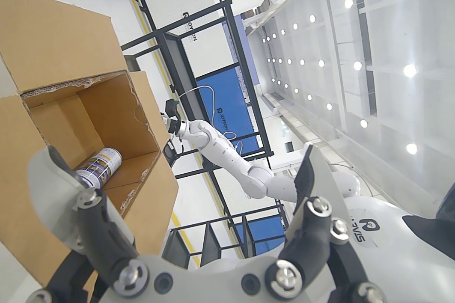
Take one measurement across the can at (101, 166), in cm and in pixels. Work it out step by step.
True size ≈ 6.3 cm
Endpoints: (91, 156), (110, 176)
Size in the image = √((110 - 91)² + (176 - 156)²) = 28 px
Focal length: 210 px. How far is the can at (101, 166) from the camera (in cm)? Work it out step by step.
Distance = focal length × true size / size in the image = 210 × 6.3 / 28 = 47.2 cm
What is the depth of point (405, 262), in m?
0.310
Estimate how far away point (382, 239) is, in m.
0.352
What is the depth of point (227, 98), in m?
3.192
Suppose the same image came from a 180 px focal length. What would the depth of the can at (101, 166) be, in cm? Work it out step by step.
Distance = focal length × true size / size in the image = 180 × 6.3 / 28 = 40.5 cm
